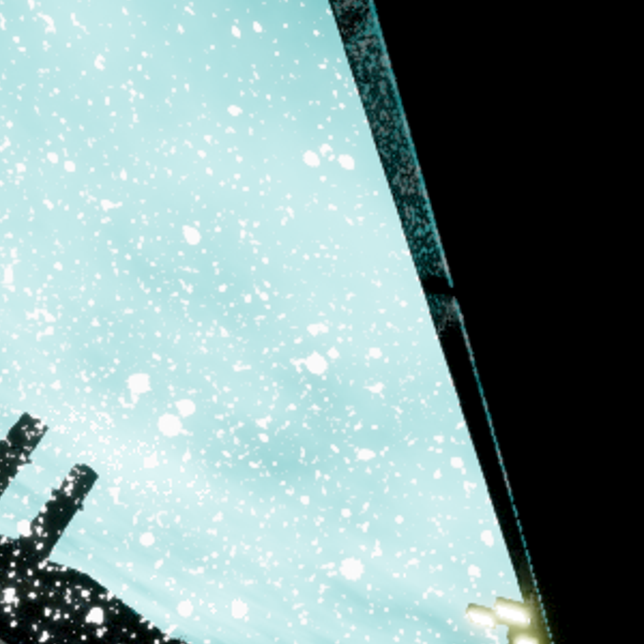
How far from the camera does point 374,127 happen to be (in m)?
1.77

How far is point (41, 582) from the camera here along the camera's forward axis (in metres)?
66.8

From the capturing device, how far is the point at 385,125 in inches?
69.2

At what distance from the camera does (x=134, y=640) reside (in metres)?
70.8

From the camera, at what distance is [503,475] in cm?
265

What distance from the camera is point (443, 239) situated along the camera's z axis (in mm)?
1886

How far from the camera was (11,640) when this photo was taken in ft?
199

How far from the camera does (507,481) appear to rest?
261cm

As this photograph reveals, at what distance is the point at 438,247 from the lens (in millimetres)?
1959
